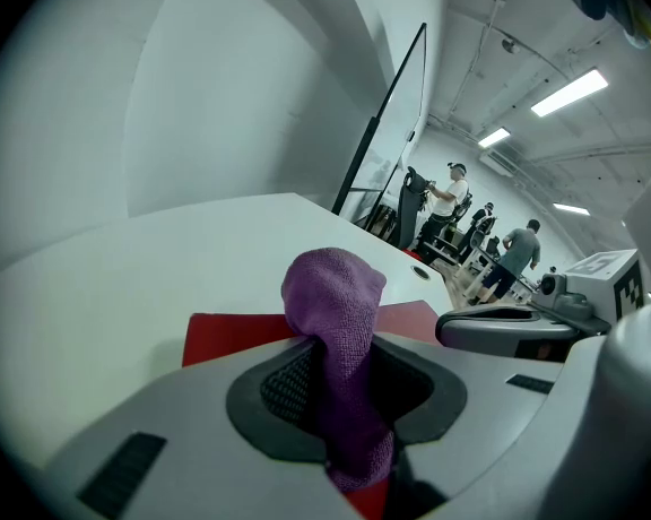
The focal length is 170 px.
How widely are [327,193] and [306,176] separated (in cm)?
38.6

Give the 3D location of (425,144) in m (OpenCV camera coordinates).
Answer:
(2.499, -2.930, 3.356)

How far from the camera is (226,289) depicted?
7.60 inches

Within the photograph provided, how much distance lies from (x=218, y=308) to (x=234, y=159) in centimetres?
53.6

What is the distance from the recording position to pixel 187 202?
17.03 inches

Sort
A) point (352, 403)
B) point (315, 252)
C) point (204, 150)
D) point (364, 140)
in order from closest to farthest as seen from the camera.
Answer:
point (352, 403), point (315, 252), point (204, 150), point (364, 140)

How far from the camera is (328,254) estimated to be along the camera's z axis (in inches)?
4.68

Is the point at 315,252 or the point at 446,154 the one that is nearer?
the point at 315,252

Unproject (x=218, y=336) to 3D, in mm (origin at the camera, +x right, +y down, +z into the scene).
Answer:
(-72, 52, 102)

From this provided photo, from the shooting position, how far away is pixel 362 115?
0.973 metres

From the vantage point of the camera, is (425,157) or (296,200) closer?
(296,200)

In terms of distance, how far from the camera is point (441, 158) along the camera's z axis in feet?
10.853

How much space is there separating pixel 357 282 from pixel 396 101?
896 millimetres

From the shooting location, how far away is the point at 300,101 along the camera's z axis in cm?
52.8

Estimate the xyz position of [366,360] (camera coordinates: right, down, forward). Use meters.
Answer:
(0.022, 0.057, 0.087)

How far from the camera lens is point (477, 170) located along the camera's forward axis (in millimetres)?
3016

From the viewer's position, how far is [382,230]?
249.1 centimetres

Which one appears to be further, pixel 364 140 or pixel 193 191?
pixel 364 140

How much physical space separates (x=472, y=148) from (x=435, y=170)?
1.213 m

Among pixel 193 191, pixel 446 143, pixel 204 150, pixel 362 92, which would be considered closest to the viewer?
pixel 204 150

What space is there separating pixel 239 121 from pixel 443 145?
4915mm

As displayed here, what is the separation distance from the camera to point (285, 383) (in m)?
0.070

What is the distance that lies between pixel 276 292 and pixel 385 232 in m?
2.585
